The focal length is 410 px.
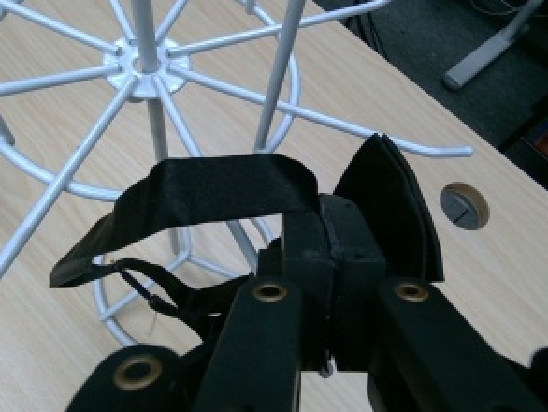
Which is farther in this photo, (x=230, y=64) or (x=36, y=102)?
(x=230, y=64)

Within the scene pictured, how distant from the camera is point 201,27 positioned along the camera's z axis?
42.2cm

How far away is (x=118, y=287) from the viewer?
0.30m

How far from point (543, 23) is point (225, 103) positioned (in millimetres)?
1660

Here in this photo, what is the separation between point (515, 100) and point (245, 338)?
1522 mm

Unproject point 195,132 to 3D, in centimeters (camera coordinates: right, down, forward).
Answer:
(-7.0, -6.6, 36.3)

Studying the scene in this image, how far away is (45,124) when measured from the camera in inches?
13.55

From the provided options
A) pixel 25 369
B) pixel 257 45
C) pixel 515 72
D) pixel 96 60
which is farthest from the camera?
pixel 515 72

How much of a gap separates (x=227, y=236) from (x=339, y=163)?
0.12 metres

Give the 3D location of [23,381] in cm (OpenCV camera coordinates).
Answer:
(-16.1, 11.3, 26.4)

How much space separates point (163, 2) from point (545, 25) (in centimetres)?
164.0

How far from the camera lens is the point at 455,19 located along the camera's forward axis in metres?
1.44

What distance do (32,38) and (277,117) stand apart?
24.1 centimetres

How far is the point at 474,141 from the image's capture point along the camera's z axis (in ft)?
1.35

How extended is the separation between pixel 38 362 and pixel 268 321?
0.27 meters

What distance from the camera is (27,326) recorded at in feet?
0.91

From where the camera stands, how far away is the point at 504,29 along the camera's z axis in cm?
140.0

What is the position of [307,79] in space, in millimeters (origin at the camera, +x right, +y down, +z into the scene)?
(34, -128, 410)

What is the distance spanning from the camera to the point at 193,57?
0.40 metres

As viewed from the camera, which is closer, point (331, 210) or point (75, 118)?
point (331, 210)

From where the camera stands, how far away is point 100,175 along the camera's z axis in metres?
0.33

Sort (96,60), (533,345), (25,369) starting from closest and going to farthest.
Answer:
(25,369), (533,345), (96,60)

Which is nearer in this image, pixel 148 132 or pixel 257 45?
pixel 148 132
